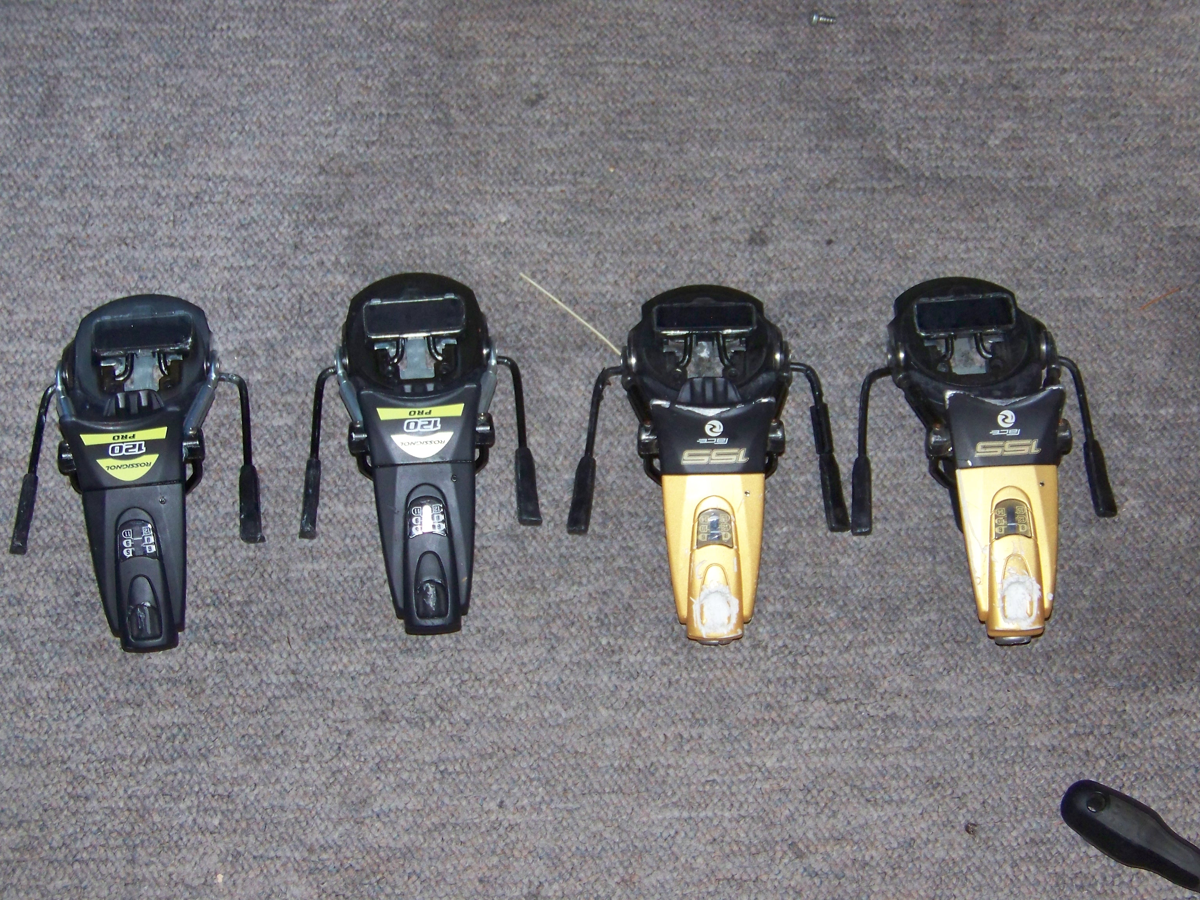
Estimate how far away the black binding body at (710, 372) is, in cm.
140.2
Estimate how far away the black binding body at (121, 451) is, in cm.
138.4
